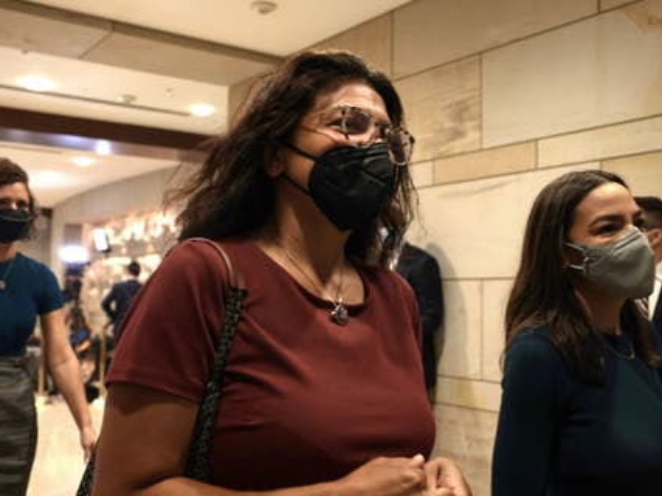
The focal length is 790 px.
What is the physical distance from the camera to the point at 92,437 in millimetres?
2913

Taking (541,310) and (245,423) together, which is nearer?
(245,423)

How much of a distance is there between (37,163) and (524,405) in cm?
1094

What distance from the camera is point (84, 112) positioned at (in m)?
8.20

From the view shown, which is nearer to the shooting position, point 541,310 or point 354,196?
point 354,196

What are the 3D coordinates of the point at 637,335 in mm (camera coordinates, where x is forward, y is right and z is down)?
(2054, 817, 234)

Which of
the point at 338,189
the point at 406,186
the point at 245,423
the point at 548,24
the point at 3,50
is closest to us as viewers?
the point at 245,423

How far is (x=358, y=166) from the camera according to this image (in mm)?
1276

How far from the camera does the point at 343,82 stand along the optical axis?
131 centimetres

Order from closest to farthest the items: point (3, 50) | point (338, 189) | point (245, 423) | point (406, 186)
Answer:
point (245, 423)
point (338, 189)
point (406, 186)
point (3, 50)

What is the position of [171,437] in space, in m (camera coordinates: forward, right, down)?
(1.04, -0.21, 0.25)

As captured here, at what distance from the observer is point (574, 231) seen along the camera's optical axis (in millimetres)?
2003

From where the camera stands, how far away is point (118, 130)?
8566 millimetres

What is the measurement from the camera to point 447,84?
4.51 m

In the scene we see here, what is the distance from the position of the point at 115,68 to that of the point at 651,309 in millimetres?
4967

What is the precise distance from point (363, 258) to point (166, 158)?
836 centimetres

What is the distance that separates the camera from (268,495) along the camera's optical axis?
1016 mm

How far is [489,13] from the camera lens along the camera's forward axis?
167 inches

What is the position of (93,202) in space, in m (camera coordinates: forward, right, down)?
(14.69, -4.29, -0.83)

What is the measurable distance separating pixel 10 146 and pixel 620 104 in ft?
28.4

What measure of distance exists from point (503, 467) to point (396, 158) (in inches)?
30.9

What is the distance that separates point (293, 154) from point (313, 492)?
540mm

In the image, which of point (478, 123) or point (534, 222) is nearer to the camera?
point (534, 222)
